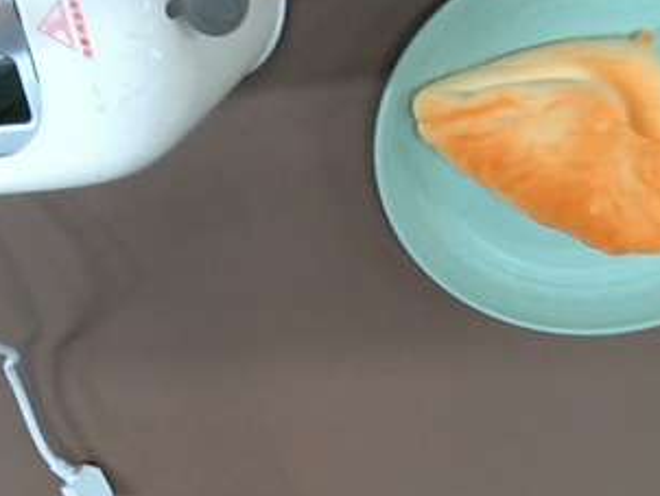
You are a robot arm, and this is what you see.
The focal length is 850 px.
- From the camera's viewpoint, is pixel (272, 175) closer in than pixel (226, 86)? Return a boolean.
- false
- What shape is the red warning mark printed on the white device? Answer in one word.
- Triangle
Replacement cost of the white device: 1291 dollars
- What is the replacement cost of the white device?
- The replacement cost of the white device is 1291 dollars.
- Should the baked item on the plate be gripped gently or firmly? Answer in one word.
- Gently
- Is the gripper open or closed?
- Can't tell, no fingers visible
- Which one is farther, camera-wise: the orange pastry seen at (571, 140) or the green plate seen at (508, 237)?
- the green plate
